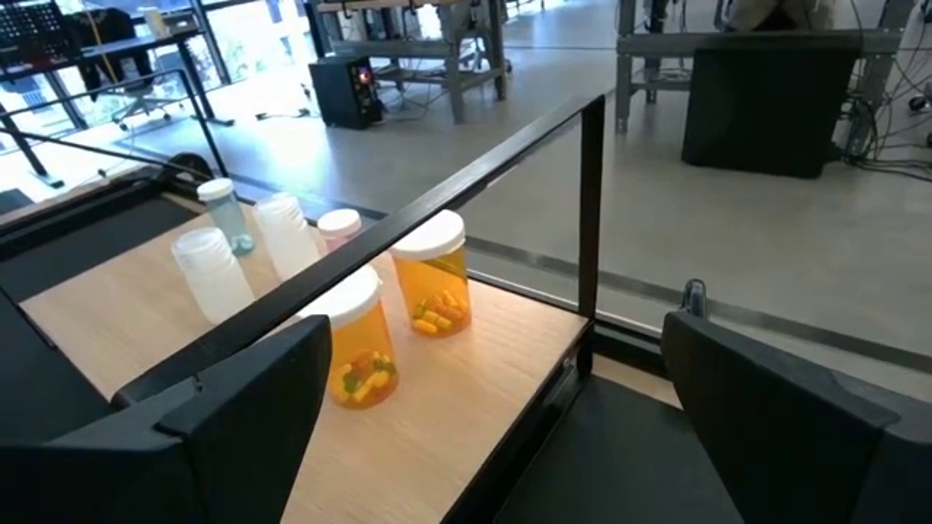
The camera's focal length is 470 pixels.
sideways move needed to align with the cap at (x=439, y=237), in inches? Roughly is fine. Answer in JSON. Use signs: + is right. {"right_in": -1}
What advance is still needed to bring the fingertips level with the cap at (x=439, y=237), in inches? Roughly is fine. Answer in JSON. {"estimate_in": 6}
